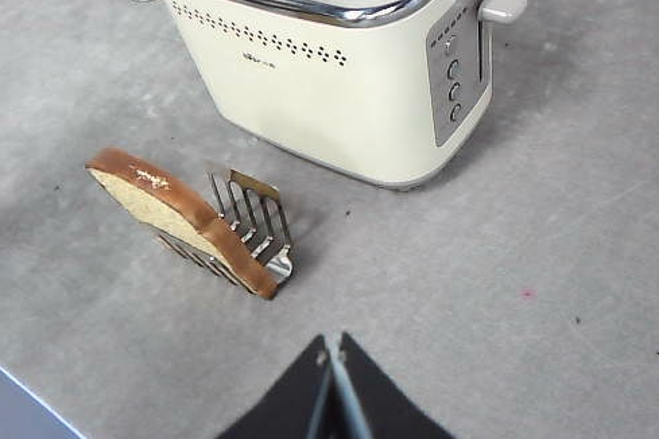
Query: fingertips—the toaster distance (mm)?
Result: ~293 millimeters
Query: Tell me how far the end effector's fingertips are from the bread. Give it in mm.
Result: ~249 millimeters
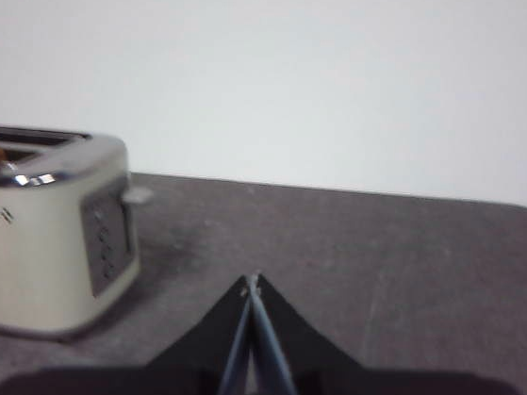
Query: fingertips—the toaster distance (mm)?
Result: ~307 millimeters
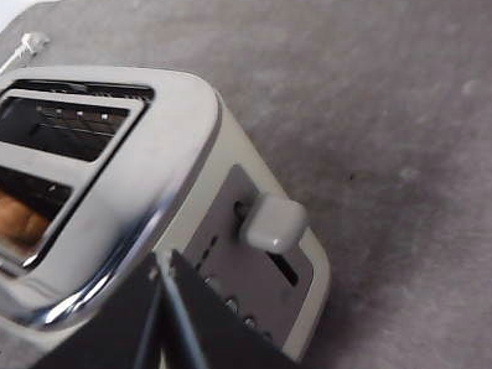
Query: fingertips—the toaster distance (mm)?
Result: ~134 millimeters
